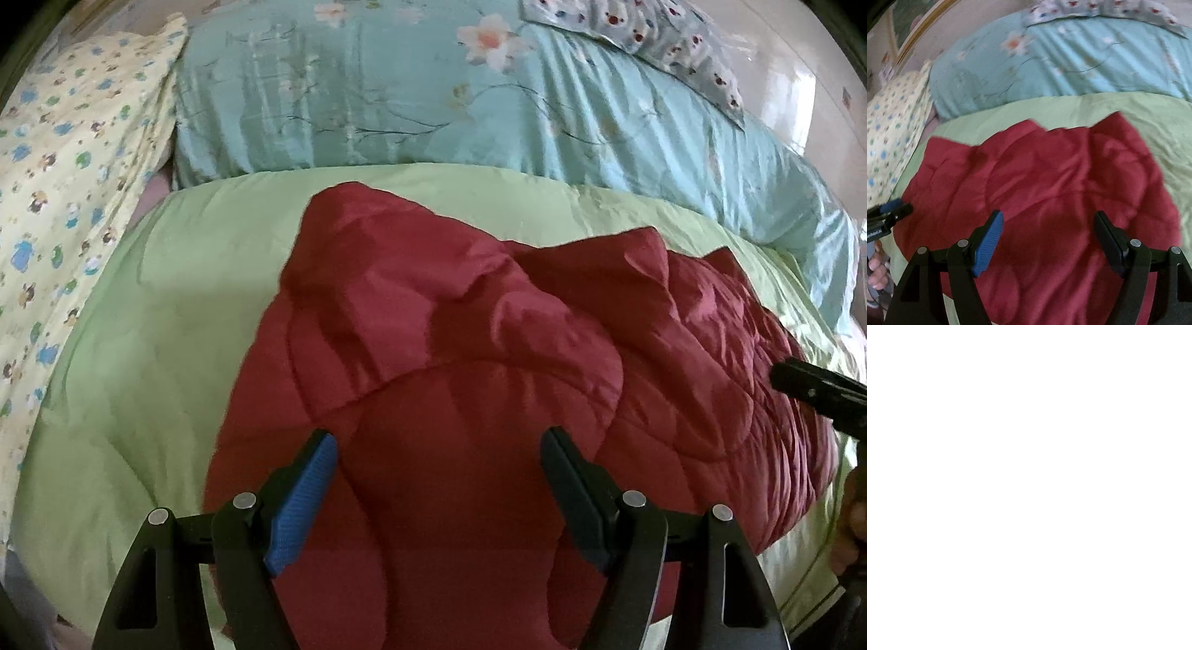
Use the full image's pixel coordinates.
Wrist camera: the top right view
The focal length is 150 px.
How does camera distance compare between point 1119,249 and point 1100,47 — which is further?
point 1100,47

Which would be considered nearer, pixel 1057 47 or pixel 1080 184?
pixel 1080 184

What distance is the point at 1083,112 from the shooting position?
1.386ft

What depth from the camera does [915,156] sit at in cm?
63.8

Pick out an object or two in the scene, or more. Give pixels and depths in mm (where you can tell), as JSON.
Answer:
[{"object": "blue flowered quilt", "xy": [1081, 62], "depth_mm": 394}, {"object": "jacket", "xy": [1044, 190]}]

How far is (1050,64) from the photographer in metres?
0.429

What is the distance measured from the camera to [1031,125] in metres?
0.245

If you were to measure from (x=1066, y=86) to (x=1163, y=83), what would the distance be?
35.0 centimetres

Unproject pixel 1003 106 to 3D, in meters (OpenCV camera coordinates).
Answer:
(-0.105, -0.223, 0.581)

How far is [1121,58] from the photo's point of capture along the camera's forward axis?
0.334m

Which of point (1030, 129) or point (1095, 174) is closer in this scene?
point (1095, 174)

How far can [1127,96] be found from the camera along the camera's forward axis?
14.85 inches

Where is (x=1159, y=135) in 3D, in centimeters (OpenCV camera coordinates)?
(29.6, -6.7, 25.6)

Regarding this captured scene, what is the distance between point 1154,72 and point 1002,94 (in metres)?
0.564

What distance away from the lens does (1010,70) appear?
47.8cm

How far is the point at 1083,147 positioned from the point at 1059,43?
40.3cm

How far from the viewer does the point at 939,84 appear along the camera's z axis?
1.982 feet

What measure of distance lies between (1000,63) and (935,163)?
0.407 metres
